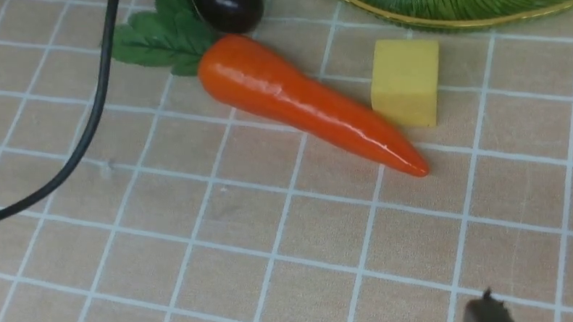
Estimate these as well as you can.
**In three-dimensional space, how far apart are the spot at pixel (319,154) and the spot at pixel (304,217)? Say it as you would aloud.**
four centimetres

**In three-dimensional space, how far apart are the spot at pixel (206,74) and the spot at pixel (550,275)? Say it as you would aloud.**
twenty-two centimetres

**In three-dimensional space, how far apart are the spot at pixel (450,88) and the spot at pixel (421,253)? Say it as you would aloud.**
ten centimetres

